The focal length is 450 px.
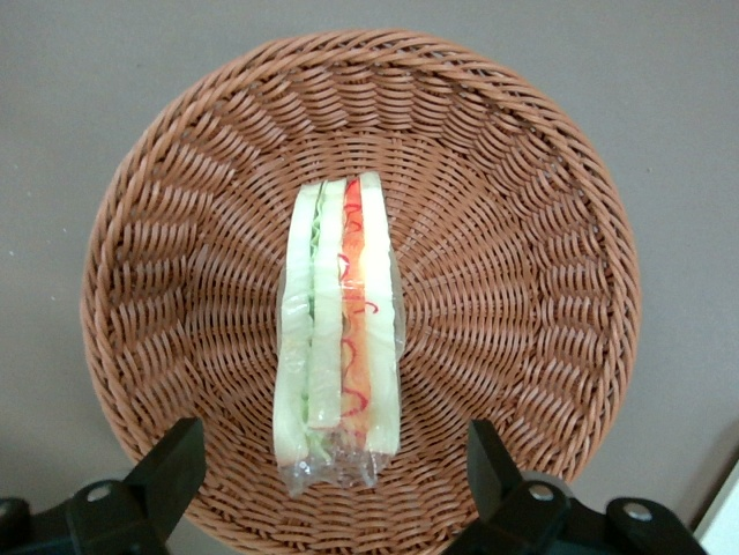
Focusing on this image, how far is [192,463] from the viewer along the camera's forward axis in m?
0.14

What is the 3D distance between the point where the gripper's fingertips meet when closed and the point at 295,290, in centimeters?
6.2

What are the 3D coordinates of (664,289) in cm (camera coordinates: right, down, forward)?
(19.4, 0.4, 29.5)

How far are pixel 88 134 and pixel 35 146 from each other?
0.106 feet

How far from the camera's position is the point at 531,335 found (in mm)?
280

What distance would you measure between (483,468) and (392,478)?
0.18 meters

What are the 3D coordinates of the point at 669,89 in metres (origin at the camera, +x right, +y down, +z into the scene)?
(0.186, -0.121, 0.278)

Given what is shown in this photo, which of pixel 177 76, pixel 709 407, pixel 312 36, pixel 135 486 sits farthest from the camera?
pixel 709 407

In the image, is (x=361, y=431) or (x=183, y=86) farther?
(x=183, y=86)

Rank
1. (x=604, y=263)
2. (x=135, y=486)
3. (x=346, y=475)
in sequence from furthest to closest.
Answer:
(x=604, y=263), (x=346, y=475), (x=135, y=486)

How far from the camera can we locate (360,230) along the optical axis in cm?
20.7

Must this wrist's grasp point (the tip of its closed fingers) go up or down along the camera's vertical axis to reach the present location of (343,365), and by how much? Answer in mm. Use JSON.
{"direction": "up", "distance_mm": 20}

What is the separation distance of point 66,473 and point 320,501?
17.1cm

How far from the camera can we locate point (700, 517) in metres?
0.32

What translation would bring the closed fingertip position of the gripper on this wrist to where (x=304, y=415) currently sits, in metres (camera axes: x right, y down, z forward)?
(-0.014, -0.003, 0.005)

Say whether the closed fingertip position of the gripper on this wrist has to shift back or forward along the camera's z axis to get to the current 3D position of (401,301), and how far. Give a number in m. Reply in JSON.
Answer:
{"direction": "forward", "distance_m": 0.052}

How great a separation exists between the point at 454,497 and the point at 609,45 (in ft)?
0.96

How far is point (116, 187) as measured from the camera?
22.0cm

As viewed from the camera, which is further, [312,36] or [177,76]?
[177,76]

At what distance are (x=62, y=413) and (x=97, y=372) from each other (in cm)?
8.6

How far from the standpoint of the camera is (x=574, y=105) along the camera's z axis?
0.28 metres

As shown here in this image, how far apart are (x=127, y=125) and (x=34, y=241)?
93 mm

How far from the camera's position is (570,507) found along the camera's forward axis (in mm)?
101

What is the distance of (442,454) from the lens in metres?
0.29

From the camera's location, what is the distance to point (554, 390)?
0.868 feet

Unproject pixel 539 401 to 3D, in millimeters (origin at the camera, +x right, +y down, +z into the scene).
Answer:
(101, 71, 269)

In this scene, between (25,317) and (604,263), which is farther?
(25,317)
